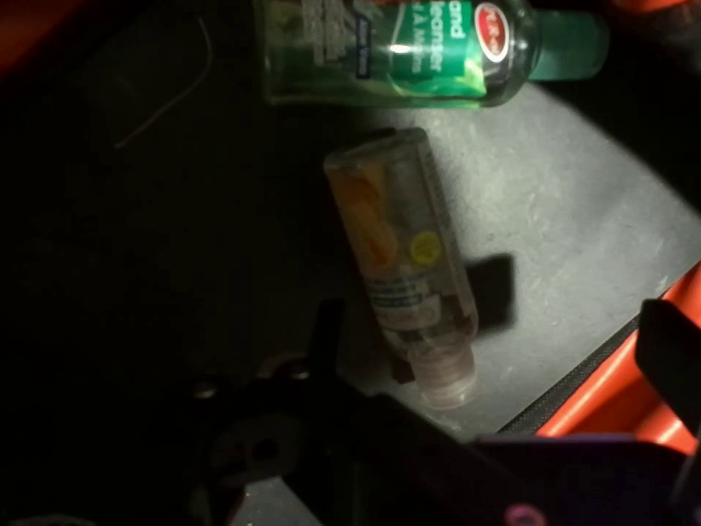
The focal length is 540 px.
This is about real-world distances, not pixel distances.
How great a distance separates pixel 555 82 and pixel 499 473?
167mm

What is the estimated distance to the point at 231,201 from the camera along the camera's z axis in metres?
0.187

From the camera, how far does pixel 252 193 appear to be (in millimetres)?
187

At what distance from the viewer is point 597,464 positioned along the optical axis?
3.43 inches

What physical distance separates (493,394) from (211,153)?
14.7 centimetres

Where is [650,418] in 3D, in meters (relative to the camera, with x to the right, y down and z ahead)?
(0.128, 0.067, 0.219)

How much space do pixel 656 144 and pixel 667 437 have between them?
0.404ft

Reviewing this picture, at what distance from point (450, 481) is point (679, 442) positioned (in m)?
0.193

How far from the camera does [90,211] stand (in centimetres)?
18.0

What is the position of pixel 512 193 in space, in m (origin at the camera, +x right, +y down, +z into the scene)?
(0.064, -0.027, 0.205)

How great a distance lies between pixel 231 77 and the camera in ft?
0.580

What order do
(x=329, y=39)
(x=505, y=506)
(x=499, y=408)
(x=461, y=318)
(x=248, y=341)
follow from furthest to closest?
(x=499, y=408) → (x=248, y=341) → (x=461, y=318) → (x=329, y=39) → (x=505, y=506)

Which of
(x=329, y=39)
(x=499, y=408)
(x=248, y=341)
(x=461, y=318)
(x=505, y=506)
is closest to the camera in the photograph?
(x=505, y=506)

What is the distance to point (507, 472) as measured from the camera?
7.6 cm

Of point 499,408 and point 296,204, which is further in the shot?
point 499,408

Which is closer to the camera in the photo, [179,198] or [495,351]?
[179,198]

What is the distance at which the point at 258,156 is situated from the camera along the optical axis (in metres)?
0.185

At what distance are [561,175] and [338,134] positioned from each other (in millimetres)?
90

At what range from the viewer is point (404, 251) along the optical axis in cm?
16.6

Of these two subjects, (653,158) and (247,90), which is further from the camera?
(653,158)

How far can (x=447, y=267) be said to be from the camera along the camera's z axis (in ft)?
0.559

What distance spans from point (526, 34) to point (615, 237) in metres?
0.097

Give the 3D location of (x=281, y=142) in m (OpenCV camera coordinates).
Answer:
(-0.023, -0.041, 0.185)
